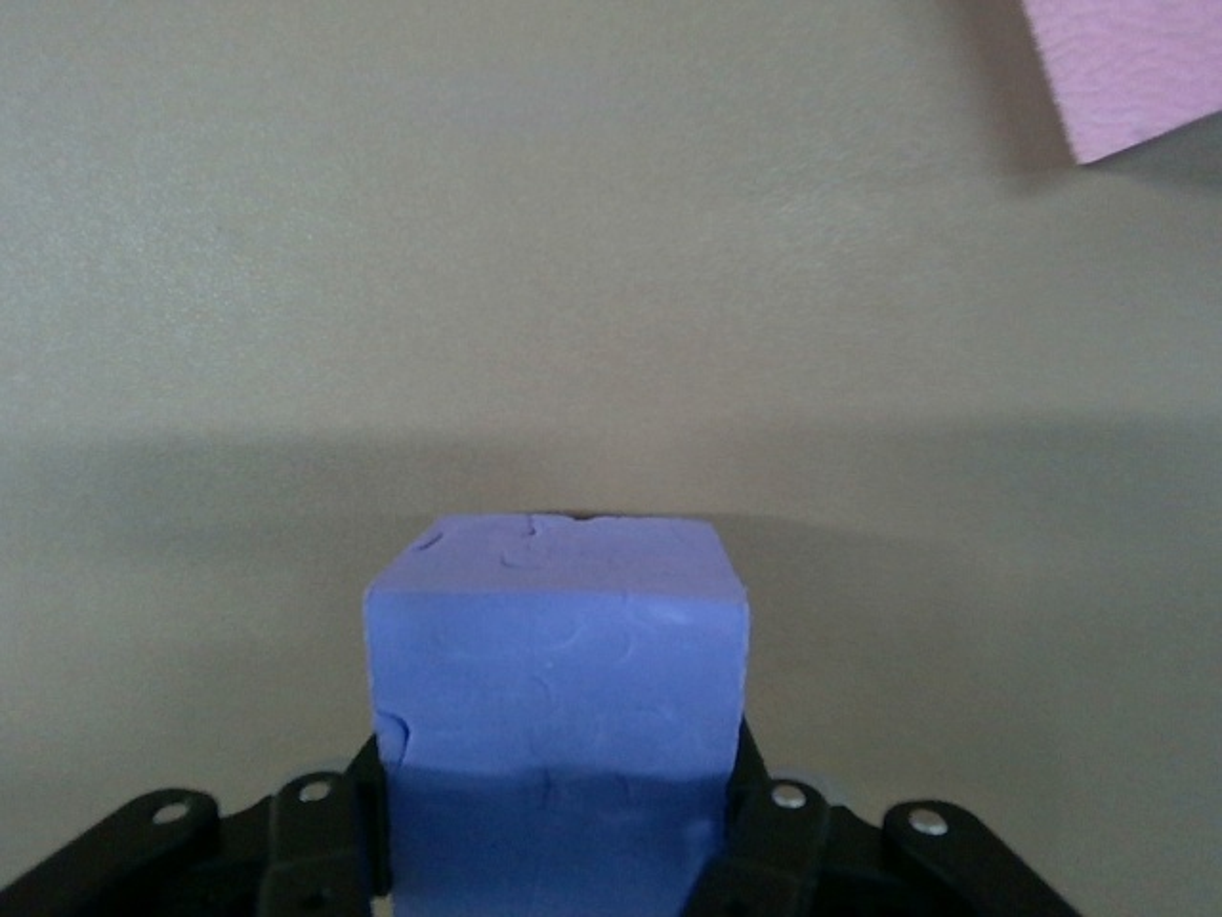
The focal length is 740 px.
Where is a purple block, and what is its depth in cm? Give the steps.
Pixel: (558, 658)
Edge pixels: (377, 716), (741, 716)
Apparent span = 741 - 377 = 364 px
Real span ~ 5.7 cm
Depth = focal length * real span / apparent span = 740 * 5.7 / 364 = 11.6 cm
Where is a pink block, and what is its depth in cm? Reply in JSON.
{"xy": [1135, 65], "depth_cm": 16.4}
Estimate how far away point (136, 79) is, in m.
0.175
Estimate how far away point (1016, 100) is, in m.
0.178
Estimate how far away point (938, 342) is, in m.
0.186
